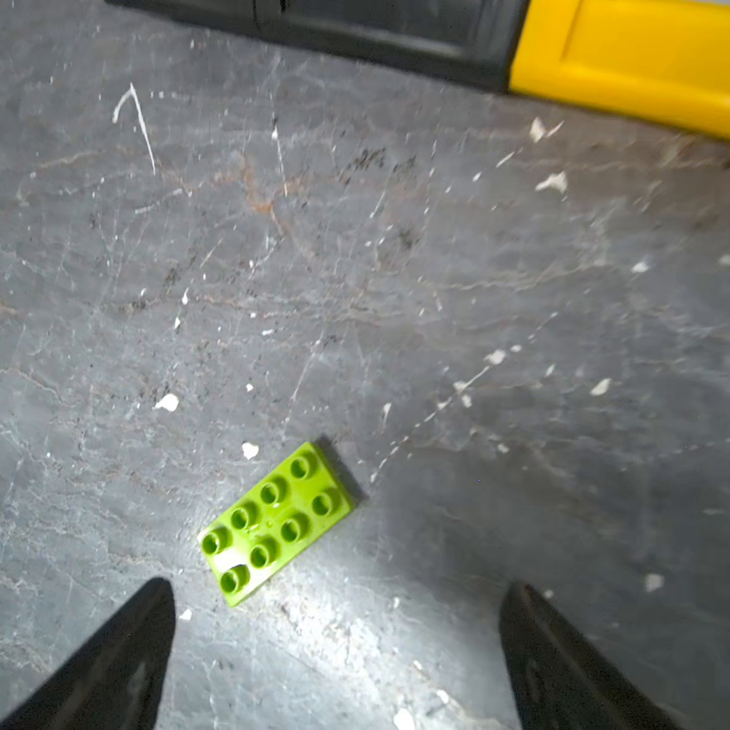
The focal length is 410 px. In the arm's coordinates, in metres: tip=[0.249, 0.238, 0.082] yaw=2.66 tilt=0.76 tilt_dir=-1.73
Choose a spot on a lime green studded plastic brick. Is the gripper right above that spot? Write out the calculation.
Lime green studded plastic brick: pixel (297, 503)
Spot straight below the gripper: (389, 547)
Gap right in the image ≈ -0.034 m
Gap up in the image ≈ 0.016 m
Image right, in the arm's axes = (cos(yaw), sin(yaw)) = (cos(2.66), sin(2.66)) = (-0.886, 0.463)
Image up, in the arm's axes = (-sin(yaw), cos(yaw)) = (-0.463, -0.886)
Move = gap right * image right + gap up * image up = -0.034 * (-0.886, 0.463) + 0.016 * (-0.463, -0.886) = (0.023, -0.030) m
Goal = tip + move = (0.249, 0.238) + (0.023, -0.030) = (0.272, 0.208) m
Distance to move = sqrt(0.023^2 + (-0.030)^2) = 0.038 m
Lined up (within 0.02 m)? 0.038 >= 0.02, so no
